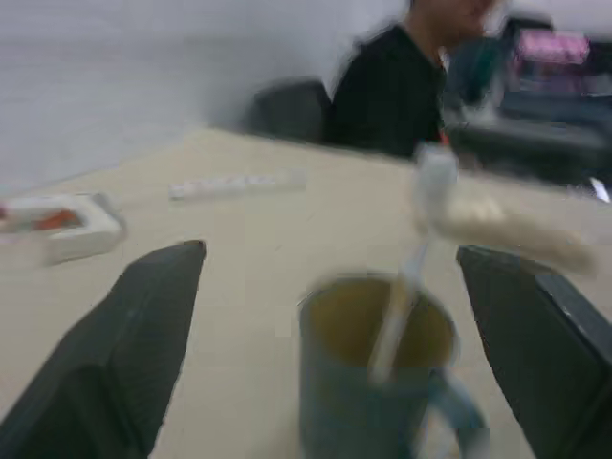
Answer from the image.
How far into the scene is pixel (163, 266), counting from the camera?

Its depth is about 3.0 in.

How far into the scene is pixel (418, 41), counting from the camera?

Its depth is about 35.3 in.

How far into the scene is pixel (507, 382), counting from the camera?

Its depth is about 3.2 in.

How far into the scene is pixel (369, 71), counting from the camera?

Its depth is about 35.9 in.

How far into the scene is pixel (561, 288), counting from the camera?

Its depth is about 2.8 in.

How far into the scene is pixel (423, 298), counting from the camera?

Its depth is about 7.7 in.

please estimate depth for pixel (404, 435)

Maybe 7.0 in.

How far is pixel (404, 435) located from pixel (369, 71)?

Close to 34.9 in.

